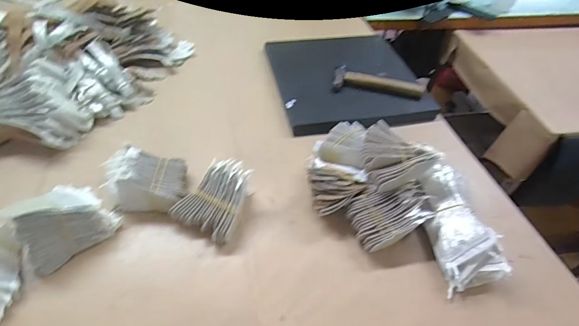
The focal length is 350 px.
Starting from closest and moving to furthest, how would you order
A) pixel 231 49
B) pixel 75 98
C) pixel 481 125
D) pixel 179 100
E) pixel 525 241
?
1. pixel 525 241
2. pixel 75 98
3. pixel 179 100
4. pixel 231 49
5. pixel 481 125

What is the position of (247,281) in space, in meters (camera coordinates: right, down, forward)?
(-0.055, 0.155, 0.456)

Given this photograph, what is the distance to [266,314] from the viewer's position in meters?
0.428

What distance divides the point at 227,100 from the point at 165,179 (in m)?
0.251

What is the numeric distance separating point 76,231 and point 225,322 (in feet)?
0.727

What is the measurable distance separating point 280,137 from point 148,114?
249 millimetres

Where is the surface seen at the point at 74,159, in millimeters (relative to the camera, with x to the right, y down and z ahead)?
(-343, -6, 554)

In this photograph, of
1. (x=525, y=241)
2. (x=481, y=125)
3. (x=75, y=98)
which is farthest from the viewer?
(x=481, y=125)

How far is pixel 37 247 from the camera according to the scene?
42.1cm

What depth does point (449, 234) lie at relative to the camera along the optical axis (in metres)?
0.473

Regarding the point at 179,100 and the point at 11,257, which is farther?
the point at 179,100

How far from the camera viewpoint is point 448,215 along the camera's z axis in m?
0.494

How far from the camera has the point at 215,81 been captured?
73.8cm

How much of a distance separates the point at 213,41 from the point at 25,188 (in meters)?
0.504

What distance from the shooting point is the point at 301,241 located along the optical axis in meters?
0.502

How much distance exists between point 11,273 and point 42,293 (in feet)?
0.136

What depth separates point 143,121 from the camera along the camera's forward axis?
63.2 cm

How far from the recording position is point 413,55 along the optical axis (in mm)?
1197

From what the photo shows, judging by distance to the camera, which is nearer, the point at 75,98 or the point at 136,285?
the point at 136,285

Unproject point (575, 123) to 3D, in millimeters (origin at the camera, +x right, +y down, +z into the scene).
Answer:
(685, -95, 833)

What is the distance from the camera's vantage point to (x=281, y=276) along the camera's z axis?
465mm

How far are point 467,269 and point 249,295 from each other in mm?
287
